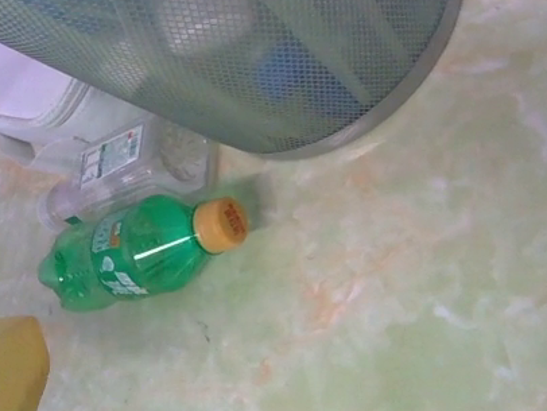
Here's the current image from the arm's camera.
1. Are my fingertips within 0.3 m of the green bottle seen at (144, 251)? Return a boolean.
True
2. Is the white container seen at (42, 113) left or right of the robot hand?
Left.
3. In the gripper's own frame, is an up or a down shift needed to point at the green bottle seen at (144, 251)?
Down.
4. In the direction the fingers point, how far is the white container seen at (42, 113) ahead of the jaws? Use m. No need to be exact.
0.28 m.
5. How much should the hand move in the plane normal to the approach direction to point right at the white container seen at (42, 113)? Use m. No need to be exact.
0.18 m left, 0.07 m down.
